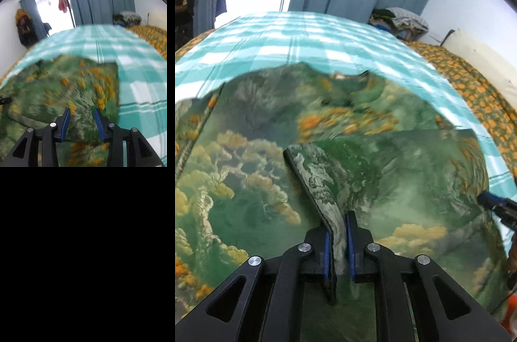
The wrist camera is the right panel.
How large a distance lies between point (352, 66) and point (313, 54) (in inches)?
4.05

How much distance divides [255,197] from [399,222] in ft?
0.455

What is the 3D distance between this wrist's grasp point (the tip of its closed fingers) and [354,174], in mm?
48

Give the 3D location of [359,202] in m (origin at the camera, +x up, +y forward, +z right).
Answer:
(-0.029, 0.148, 0.012)

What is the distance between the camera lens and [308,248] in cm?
7.8

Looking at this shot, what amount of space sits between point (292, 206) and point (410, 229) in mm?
118

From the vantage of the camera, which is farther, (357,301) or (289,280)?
(357,301)

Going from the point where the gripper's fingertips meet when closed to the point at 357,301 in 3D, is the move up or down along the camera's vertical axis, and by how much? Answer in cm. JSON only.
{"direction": "down", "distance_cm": 6.1}

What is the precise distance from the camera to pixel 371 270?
0.066 metres

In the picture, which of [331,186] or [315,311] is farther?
[331,186]

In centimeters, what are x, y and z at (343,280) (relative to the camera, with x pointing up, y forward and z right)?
(-7.6, 9.4, 0.0)

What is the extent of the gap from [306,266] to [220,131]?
0.557 ft

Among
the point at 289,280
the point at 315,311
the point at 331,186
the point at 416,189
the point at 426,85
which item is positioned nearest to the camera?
the point at 289,280

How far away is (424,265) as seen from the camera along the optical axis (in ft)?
0.205

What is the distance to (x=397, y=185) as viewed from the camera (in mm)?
175

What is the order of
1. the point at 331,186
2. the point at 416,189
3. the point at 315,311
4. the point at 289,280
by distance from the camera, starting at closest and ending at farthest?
the point at 289,280 → the point at 315,311 → the point at 331,186 → the point at 416,189

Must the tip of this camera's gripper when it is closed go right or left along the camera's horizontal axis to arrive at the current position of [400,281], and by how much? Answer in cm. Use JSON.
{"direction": "right", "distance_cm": 3.3}

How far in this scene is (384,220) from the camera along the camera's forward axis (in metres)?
0.149

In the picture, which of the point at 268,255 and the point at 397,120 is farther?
the point at 397,120

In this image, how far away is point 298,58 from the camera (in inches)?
11.72

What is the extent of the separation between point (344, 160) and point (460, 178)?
187 mm

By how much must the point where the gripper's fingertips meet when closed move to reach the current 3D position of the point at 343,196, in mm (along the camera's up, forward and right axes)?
(17, 8, 8)

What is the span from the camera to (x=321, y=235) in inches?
3.83

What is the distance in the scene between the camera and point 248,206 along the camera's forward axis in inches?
4.64

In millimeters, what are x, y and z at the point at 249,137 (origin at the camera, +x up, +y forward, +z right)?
(37, 149, -102)

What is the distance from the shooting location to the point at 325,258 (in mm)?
76

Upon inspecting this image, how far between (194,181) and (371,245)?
6.28 inches
